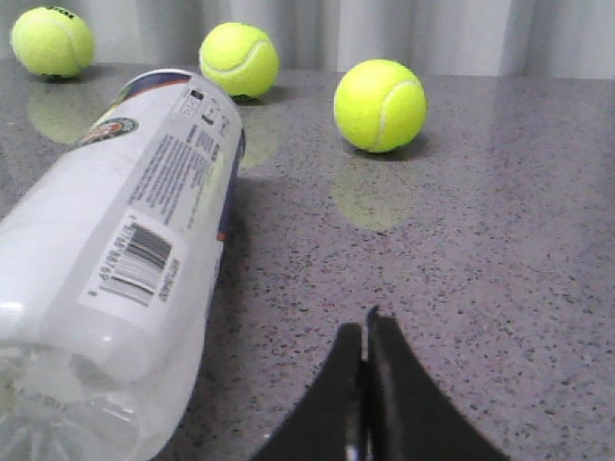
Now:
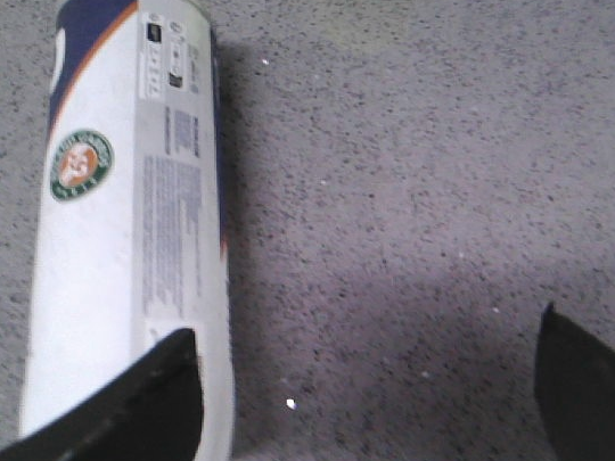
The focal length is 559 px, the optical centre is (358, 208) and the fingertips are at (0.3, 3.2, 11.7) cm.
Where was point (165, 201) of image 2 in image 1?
[176, 160]
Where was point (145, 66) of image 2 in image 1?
[183, 103]
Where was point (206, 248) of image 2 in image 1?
[206, 210]
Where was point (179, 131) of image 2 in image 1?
[202, 139]
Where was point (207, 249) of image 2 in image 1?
[207, 211]
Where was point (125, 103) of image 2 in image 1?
[160, 110]
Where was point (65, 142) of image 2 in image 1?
[98, 126]
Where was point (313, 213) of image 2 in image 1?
[317, 276]
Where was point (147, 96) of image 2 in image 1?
[180, 113]
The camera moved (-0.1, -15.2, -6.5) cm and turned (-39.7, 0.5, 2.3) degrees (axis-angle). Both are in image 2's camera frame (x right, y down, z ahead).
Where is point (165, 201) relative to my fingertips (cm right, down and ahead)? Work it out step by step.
Same point in image 1: (176, 160)
Lens distortion: small
Without the rotation = (176, 160) rotated by (39.7, -0.5, -2.3) degrees = (85, -332)
Parallax in y = -332 - 201 = -533 px
Pixels from centre = -332 - 208 = -540 px
Depth = (focal length * move down - pixels from centre * move ahead) / parallax = (559 * (-15.2) - (-540) * (-6.5)) / (-533) = (-8496.8 - 3510) / (-533) = -12006.8 / (-533) = 22.5 cm
Right of the camera = (x - centre x) * depth / focal length = (165 - 358) * 22.5 / 559 = -7.8 cm
Down from the camera = (y - centre y) * depth / focal length = (201 - 208) * 22.5 / 559 = -0.3 cm
Offset = (right, down, depth) - fingertips = (-7.8, -0.3, 22.5) - (0.3, 3.2, 11.7) = (-8.1, -3.5, 10.8) cm
Between the fingers? no
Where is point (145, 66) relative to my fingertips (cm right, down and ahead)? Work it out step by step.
Same point in image 1: (183, 103)
Lens distortion: small
Without the rotation = (183, 103) rotated by (39.7, -0.5, -2.3) degrees = (66, -453)
Parallax in y = -453 - 66 = -519 px
Pixels from centre = -453 - 208 = -661 px
Depth = (focal length * move down - pixels from centre * move ahead) / parallax = (559 * (-15.2) - (-661) * (-6.5)) / (-519) = (-8496.8 - 4296.5) / (-519) = -12793.3 / (-519) = 24.6 cm
Right of the camera = (x - centre x) * depth / focal length = (145 - 358) * 24.6 / 559 = -9.4 cm
Down from the camera = (y - centre y) * depth / focal length = (66 - 208) * 24.6 / 559 = -6.2 cm
Offset = (right, down, depth) - fingertips = (-9.4, -6.2, 24.6) - (0.3, 3.2, 11.7) = (-9.7, -9.4, 12.9) cm
Between the fingers? no
